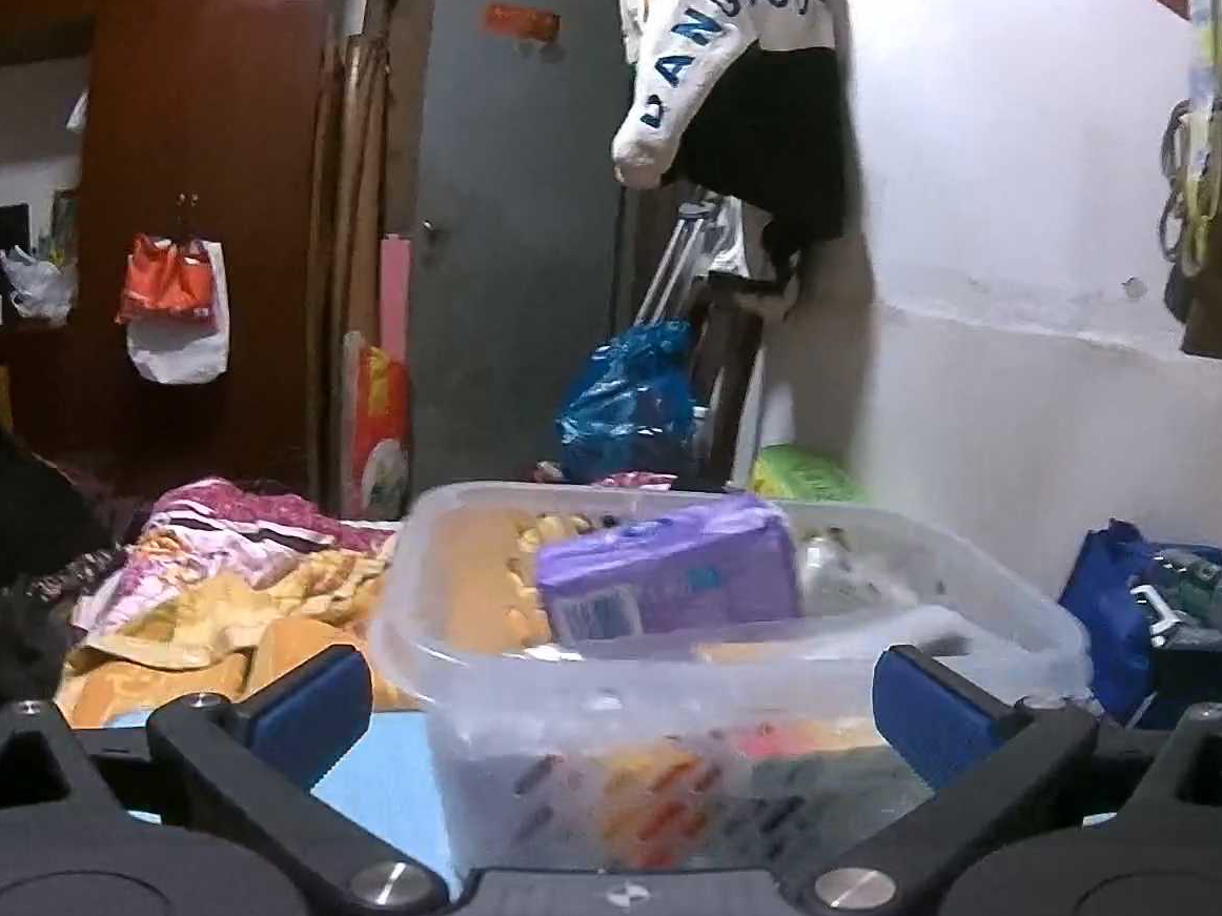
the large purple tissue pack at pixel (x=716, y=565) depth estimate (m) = 0.349
